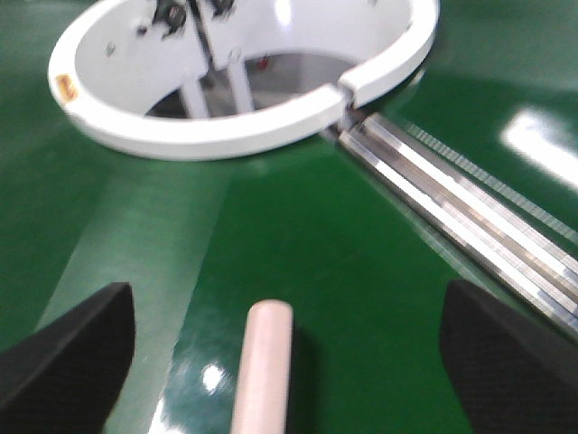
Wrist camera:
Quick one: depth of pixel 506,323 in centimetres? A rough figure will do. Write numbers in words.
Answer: Nine centimetres.
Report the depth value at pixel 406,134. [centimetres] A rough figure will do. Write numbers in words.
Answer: Fifty-eight centimetres.
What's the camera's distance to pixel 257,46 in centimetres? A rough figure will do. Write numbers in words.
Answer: One hundred eight centimetres.
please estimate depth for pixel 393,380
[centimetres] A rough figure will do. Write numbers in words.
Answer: Thirty-eight centimetres.
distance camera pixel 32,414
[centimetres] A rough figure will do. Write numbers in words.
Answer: Seven centimetres.
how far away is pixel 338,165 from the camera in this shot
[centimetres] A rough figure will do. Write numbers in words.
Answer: Fifty-six centimetres.
